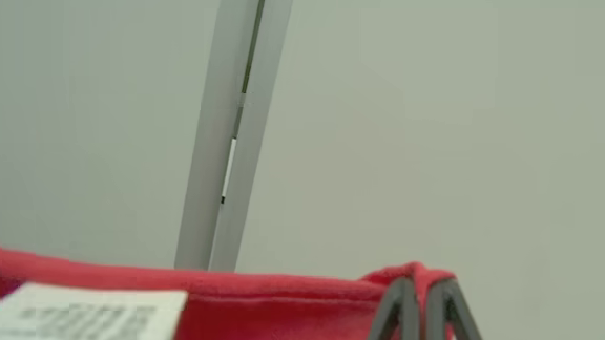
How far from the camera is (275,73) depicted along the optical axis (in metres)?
0.624

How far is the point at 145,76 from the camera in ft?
2.221

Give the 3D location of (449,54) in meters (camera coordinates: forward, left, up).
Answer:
(0.565, -0.158, 0.126)

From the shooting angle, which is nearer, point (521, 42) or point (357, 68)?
point (521, 42)

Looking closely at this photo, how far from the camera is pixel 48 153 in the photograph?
719 mm

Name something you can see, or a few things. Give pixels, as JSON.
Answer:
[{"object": "care label", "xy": [60, 326]}]

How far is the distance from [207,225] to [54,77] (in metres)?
0.257

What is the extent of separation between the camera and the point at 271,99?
62.7cm

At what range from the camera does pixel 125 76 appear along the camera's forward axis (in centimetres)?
68.3

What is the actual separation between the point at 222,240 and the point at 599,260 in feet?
1.458

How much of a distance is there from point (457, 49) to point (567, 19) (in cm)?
11.7

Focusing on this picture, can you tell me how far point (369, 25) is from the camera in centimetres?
59.0

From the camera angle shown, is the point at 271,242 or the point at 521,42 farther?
the point at 271,242

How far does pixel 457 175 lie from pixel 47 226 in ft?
1.718

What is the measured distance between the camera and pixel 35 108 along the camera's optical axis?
72.0cm

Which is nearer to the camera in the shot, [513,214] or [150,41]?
[513,214]

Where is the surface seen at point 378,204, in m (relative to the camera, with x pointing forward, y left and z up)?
(0.596, -0.087, -0.039)

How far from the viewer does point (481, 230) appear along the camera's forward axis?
564mm
